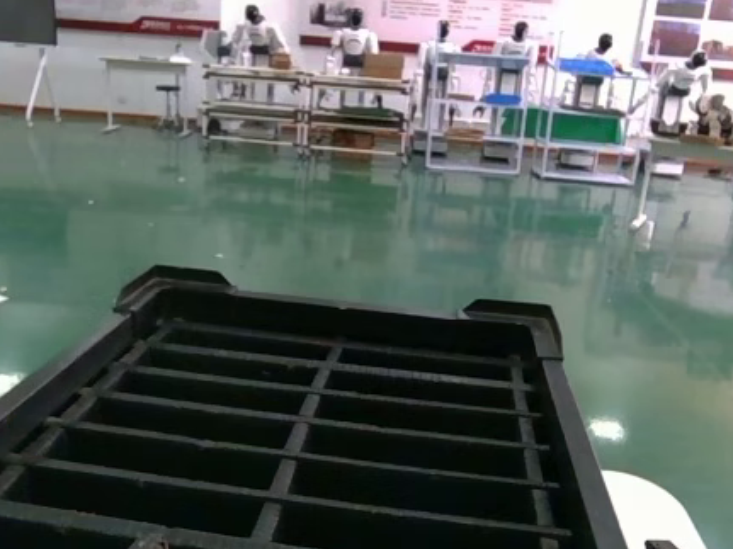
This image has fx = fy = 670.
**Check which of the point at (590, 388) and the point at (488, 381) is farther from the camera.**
the point at (590, 388)

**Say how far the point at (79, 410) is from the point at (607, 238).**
4.02 m

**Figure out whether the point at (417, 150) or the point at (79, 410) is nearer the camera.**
the point at (79, 410)

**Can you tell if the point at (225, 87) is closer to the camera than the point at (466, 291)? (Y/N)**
N

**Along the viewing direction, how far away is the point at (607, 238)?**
4.07 m

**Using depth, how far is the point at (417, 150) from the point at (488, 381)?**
5.47 m

